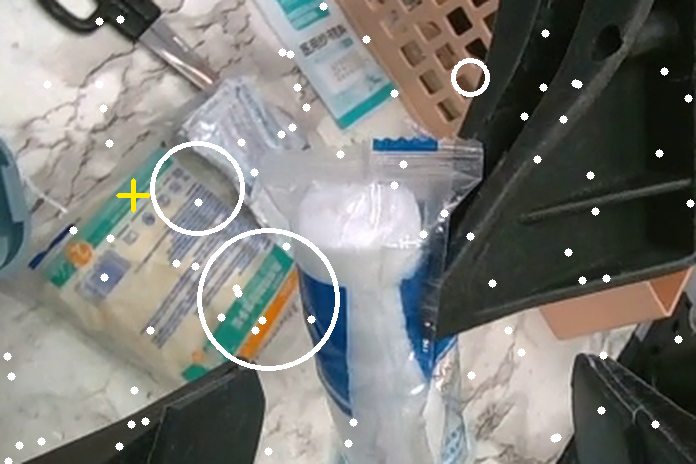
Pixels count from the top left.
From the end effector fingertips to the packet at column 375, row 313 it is 18 millimetres.
